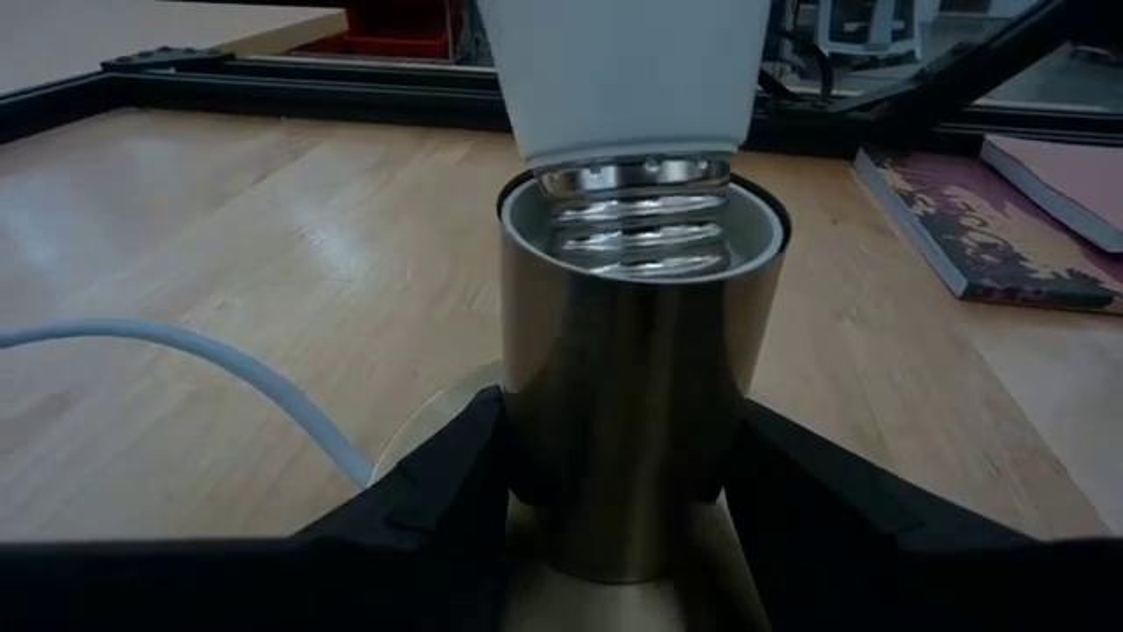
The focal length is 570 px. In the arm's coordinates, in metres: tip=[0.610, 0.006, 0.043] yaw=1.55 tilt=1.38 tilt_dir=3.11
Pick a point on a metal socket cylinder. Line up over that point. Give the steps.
Metal socket cylinder: at (629, 351)
Where the gripper would land: (606, 526)
Gap right in the picture ≈ -0.004 m
Gap up in the picture ≈ -0.027 m, after correcting for the viewing angle (in raw pixels, the point is above the landing spot)
Picture right, in the arm's axes = (cos(yaw), sin(yaw)) = (cos(1.55), sin(1.55)) = (0.021, 1.000)
Picture up, in the arm's axes = (-sin(yaw), cos(yaw)) = (-1.000, 0.021)
Move = gap right × picture right + gap up × picture up = -0.004 × (0.021, 1.000) + (-0.027) × (-1.000, 0.021) = (0.027, -0.005) m
New position = tip + move = (0.610, 0.006) + (0.027, -0.005) = (0.637, 0.001) m
Length of the move = √(0.027² + (-0.005)²) = 0.027 m
Lined up already (within 0.02 m)? 0.027 ≥ 0.02, so no
